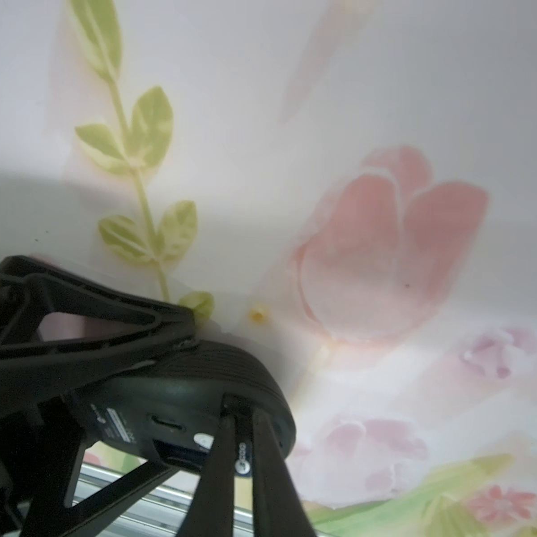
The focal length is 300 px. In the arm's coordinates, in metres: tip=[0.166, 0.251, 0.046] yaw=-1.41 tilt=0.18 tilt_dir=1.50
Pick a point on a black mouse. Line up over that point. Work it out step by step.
Black mouse: pixel (187, 385)
Going straight down, the gripper lands at: (257, 351)
Gap right in the picture ~ -0.020 m
Gap up in the picture ~ 0.009 m, ignoring height (the point only appears below the landing spot because of the viewpoint)
Picture right, in the arm's axes = (cos(yaw), sin(yaw)) = (cos(-1.41), sin(-1.41)) = (0.160, -0.987)
Picture up, in the arm's axes = (-sin(yaw), cos(yaw)) = (0.987, 0.160)
Move = gap right * picture right + gap up * picture up = -0.020 * (0.160, -0.987) + 0.009 * (0.987, 0.160) = (0.006, 0.021) m
New position = tip + move = (0.166, 0.251) + (0.006, 0.021) = (0.172, 0.272) m
Distance to move = sqrt(0.006**2 + 0.021**2) = 0.022 m
Lined up already (within 0.02 m)? 0.022 >= 0.02, so no
